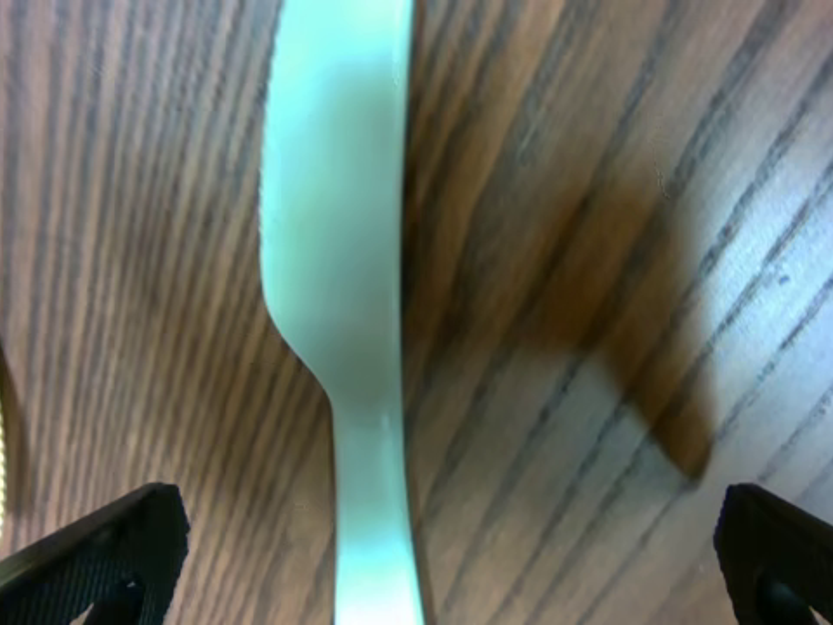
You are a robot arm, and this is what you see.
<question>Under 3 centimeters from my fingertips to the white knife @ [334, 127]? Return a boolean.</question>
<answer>False</answer>
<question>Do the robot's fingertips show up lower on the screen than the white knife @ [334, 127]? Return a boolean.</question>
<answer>True</answer>
